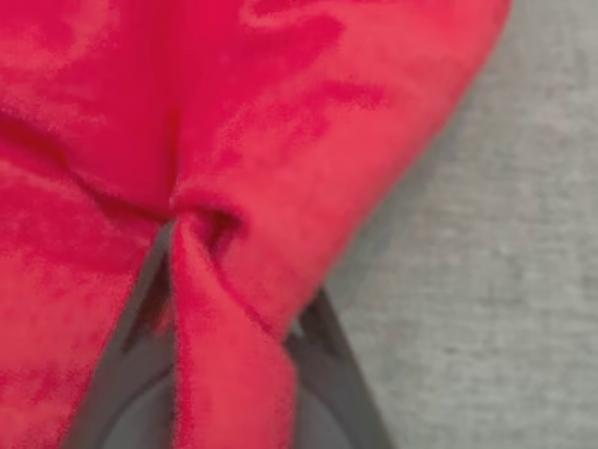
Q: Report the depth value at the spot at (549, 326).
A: 0.100 metres
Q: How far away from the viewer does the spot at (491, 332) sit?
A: 0.100 metres
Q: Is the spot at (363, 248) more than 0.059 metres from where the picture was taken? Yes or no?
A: yes
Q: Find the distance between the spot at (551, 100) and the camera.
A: 0.120 metres
